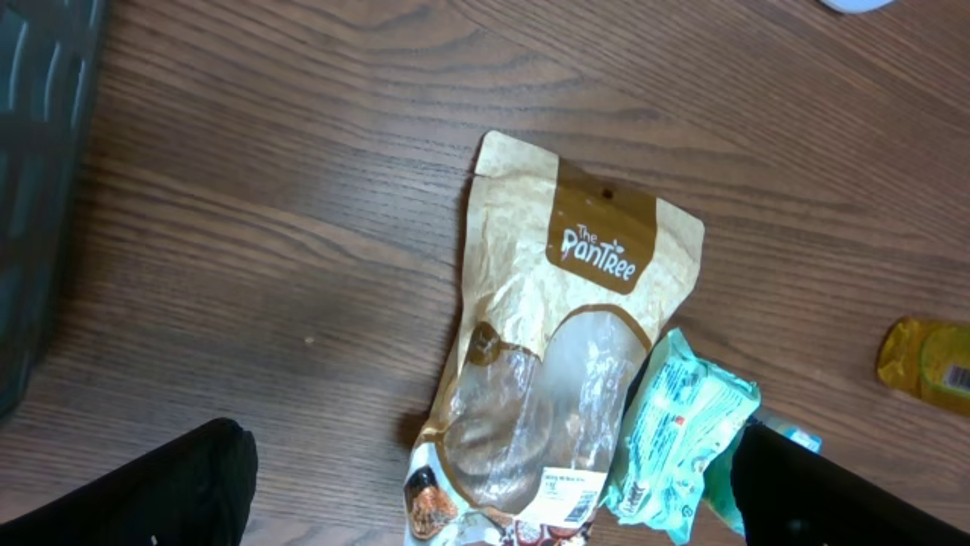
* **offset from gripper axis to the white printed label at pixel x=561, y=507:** Right by 4.2 centimetres / down by 16.4 centimetres
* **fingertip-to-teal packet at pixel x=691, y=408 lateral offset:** Right by 12.4 centimetres
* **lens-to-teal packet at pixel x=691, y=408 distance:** 29.5 centimetres
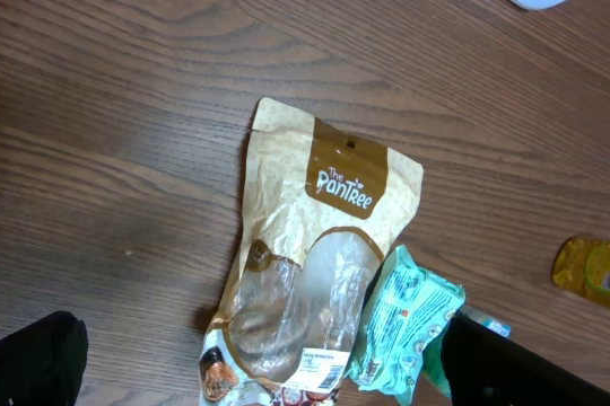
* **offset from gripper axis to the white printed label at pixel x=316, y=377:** Right by 4.4 centimetres / down by 16.5 centimetres
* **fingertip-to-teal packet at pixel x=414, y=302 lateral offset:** Right by 12.6 centimetres
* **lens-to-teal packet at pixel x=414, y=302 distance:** 29.7 centimetres
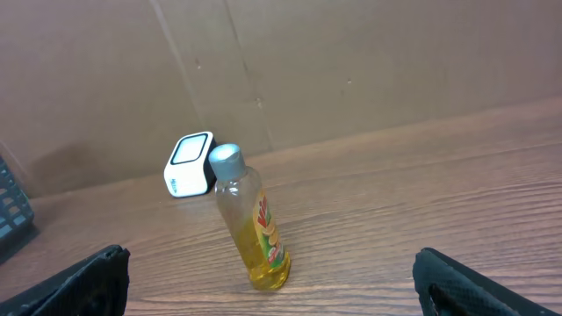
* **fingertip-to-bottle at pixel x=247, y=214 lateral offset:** Left by 3.1 centimetres
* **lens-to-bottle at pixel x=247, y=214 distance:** 27.8 centimetres
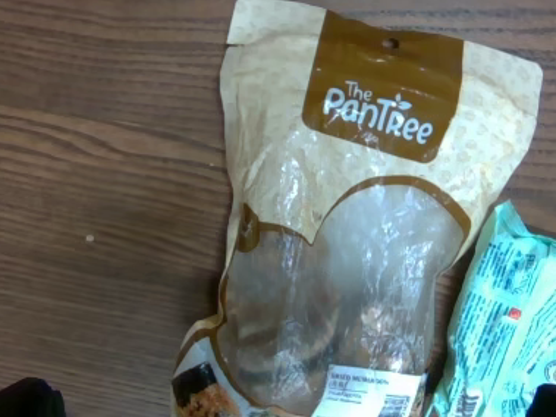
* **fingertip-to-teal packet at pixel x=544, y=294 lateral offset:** Right by 12.2 centimetres
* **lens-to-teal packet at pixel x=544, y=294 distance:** 22.5 centimetres
